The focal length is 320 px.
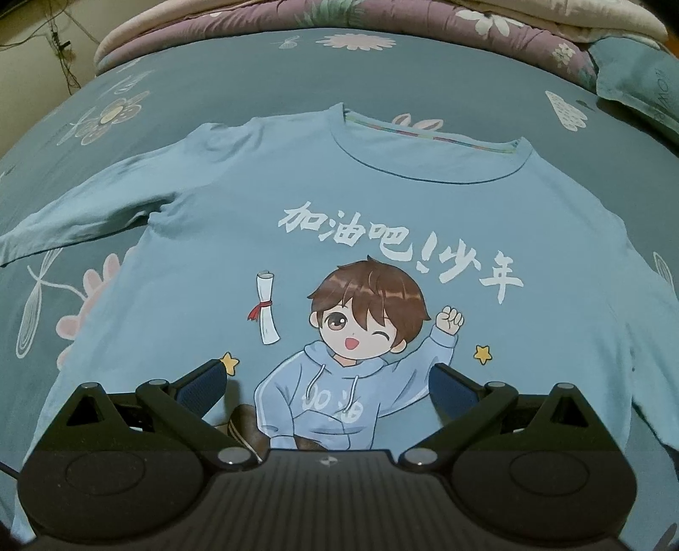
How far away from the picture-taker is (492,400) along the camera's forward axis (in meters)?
0.078

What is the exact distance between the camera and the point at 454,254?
193 mm

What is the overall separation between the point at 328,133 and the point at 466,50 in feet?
1.538

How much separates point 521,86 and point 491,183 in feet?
1.035

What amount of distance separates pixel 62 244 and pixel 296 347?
10.72 inches

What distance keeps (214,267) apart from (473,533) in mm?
203

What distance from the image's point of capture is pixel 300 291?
18.7 cm

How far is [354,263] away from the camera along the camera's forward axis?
0.195m

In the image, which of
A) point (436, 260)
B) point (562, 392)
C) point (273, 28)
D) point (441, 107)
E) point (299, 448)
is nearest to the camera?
point (562, 392)

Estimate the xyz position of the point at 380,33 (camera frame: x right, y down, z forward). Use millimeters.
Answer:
(106, -554, 505)

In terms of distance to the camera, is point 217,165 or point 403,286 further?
point 217,165

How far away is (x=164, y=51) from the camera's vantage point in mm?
664

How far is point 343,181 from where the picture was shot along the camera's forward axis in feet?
0.777

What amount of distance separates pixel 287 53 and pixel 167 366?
21.52 inches

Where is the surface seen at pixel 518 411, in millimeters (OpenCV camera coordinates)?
(56, 36, 77)

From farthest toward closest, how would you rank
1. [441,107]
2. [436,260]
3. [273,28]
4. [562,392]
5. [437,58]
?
[273,28] > [437,58] > [441,107] > [436,260] > [562,392]

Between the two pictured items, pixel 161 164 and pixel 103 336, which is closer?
pixel 103 336

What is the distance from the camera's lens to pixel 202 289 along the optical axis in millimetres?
194

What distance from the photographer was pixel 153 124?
1.121 feet

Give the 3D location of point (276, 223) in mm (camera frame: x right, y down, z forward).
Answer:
(-38, -48, 218)

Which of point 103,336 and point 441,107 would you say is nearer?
point 103,336

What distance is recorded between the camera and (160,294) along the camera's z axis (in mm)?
194

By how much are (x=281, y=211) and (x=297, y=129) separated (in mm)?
118
